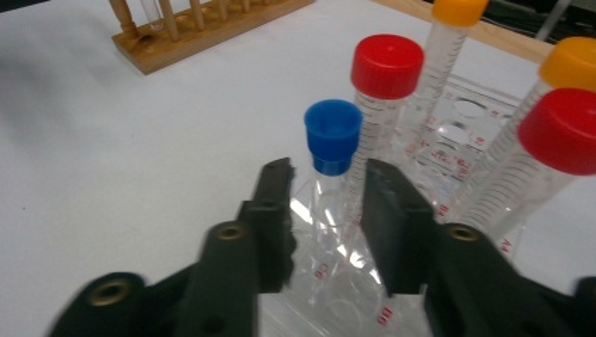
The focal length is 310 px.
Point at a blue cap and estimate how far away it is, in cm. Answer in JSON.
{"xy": [333, 115], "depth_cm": 7.2}
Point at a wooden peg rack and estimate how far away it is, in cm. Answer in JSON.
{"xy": [215, 20], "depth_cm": 33.7}
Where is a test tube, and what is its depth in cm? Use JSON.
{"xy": [548, 157], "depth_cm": 7.3}
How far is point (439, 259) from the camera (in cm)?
6.3
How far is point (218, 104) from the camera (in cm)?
27.1
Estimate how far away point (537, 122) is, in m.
0.074
